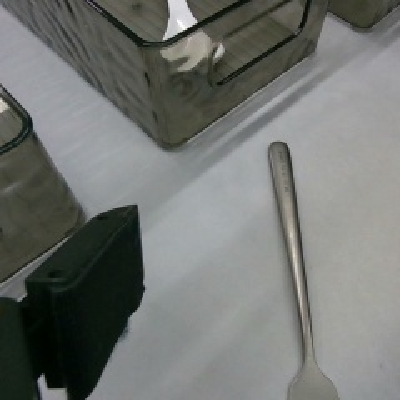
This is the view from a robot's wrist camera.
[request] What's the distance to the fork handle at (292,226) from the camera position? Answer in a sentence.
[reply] Seen from the camera, the fork handle at (292,226) lies at a depth of 7.7 inches.
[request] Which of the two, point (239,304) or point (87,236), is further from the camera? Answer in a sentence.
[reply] In terms of distance to the camera, between point (239,304) and point (87,236) the larger belongs to point (239,304).
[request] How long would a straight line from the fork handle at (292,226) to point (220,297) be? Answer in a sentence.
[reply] A string stretched from the fork handle at (292,226) to point (220,297) would measure 2.2 inches.
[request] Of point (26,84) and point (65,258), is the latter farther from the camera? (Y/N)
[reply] N
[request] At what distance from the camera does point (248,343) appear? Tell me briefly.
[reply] The depth at point (248,343) is 6.7 inches.
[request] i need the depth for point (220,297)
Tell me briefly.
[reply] The camera is separated from point (220,297) by 7.1 inches.
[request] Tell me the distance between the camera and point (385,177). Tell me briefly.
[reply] Point (385,177) appears at a camera distance of 8.3 inches.
